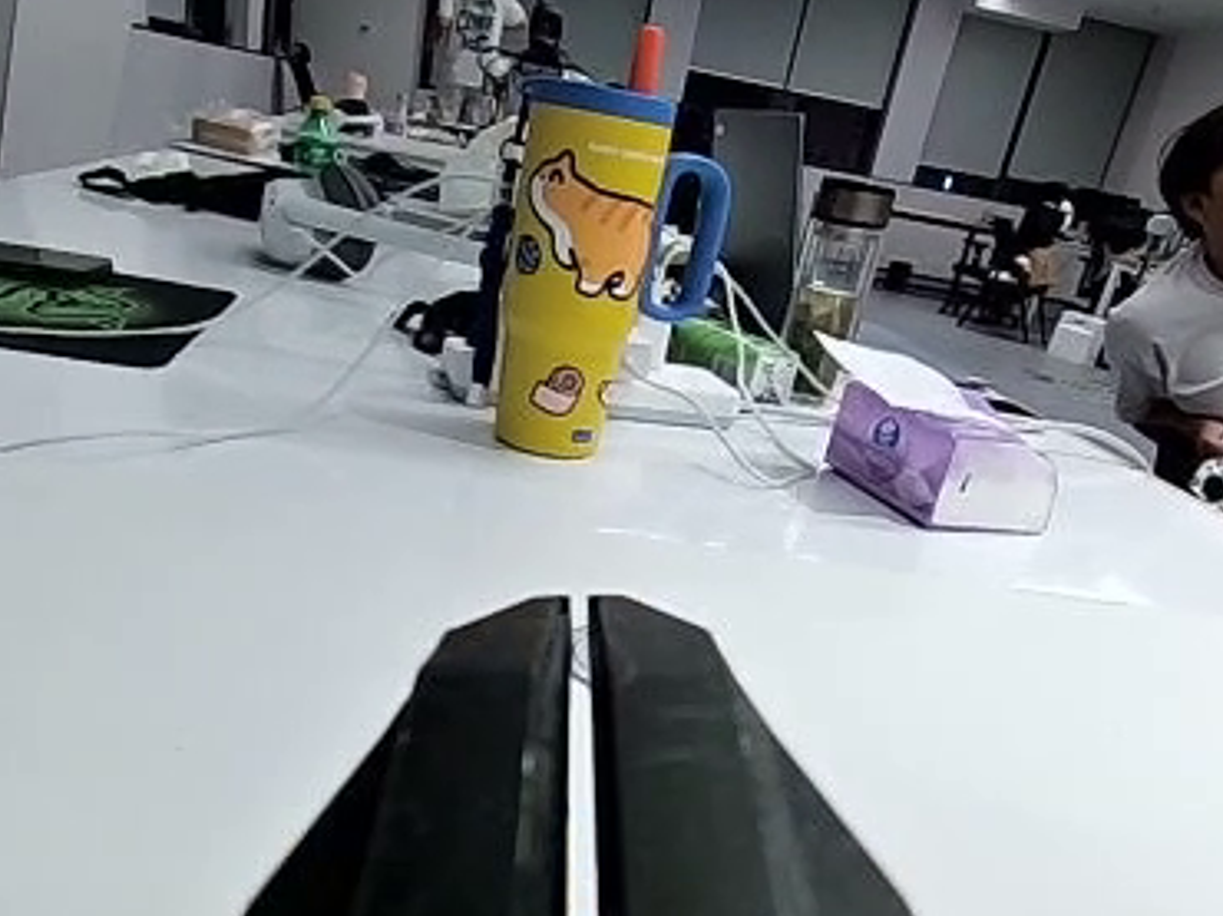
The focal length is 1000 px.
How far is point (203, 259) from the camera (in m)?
0.986
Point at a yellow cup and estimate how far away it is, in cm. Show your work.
Location: (599, 163)
Edges: (589, 455), (634, 94)
Apparent size = √((634 − 589)² + (455 − 94)²) = 364 px
Real size ≈ 20.1 cm
Depth = focal length × real size / apparent size = 1000 × 20.1 / 364 = 55.2 cm
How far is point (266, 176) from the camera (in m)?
1.335
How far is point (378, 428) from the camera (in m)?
0.589
